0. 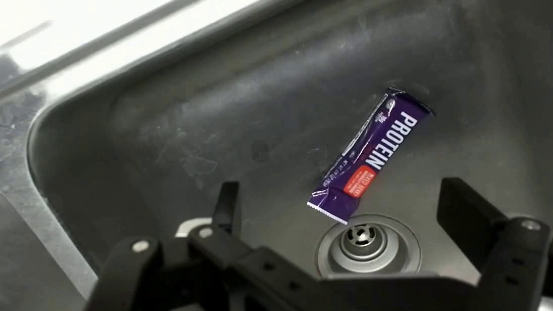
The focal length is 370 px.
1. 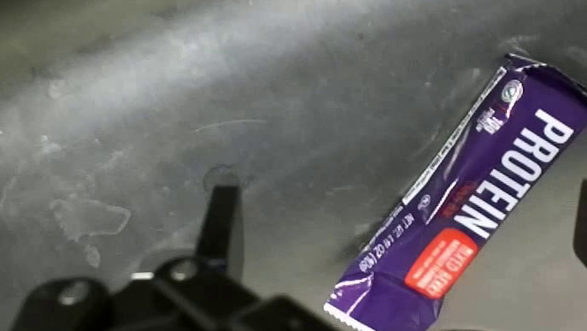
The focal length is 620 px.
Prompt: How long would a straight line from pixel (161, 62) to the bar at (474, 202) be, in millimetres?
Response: 142

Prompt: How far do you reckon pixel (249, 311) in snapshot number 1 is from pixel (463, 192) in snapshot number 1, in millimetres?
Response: 176

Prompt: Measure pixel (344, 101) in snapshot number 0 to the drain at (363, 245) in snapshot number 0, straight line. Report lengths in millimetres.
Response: 176

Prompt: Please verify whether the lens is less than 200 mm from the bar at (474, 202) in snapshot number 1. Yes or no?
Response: No.

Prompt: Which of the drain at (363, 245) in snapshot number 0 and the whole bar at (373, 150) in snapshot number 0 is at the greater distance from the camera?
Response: drain

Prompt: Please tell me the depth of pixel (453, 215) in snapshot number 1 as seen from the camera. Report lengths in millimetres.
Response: 259

